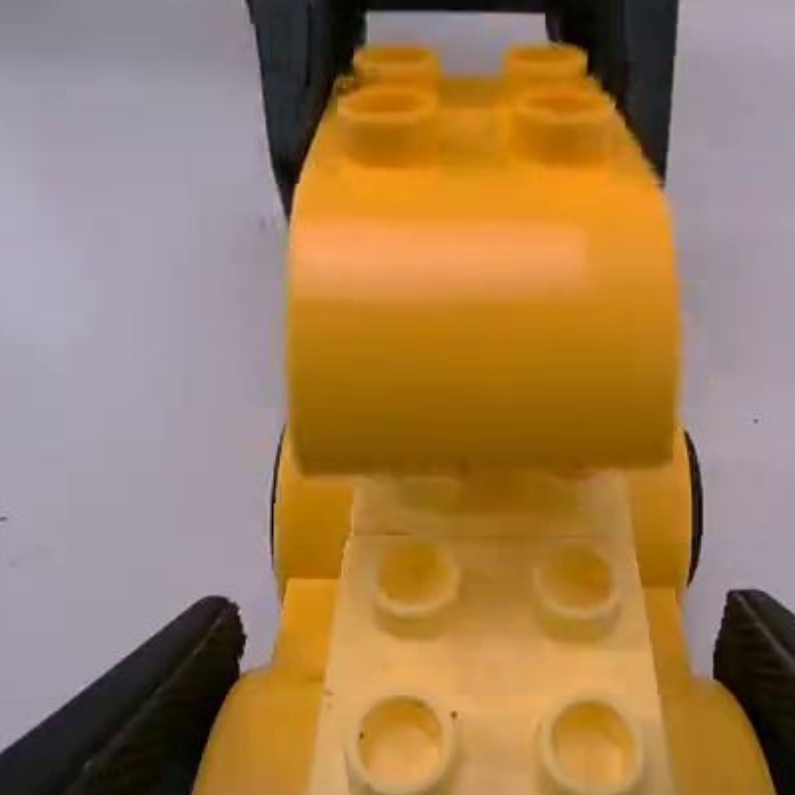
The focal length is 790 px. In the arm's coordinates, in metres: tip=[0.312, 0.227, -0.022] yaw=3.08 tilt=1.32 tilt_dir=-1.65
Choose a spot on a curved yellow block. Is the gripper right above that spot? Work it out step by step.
Curved yellow block: at (482, 326)
Going straight down, the gripper lands at: (489, 640)
Offset right in the picture ≈ -0.004 m
Offset up in the picture ≈ -0.003 m
Picture right, in the arm's axes = (cos(yaw), sin(yaw)) = (cos(3.08), sin(3.08)) = (-0.998, 0.062)
Picture up, in the arm's axes = (-sin(yaw), cos(yaw)) = (-0.062, -0.998)
Move = offset right * picture right + offset up * picture up = -0.004 * (-0.998, 0.062) + (-0.003) * (-0.062, -0.998) = (0.004, 0.003) m
Target = tip + move = (0.312, 0.227) + (0.004, 0.003) = (0.316, 0.230) m
Distance to move = sqrt(0.004^2 + 0.003^2) = 0.005 m
Lined up (within 0.02 m)? 0.005 < 0.02, so yes
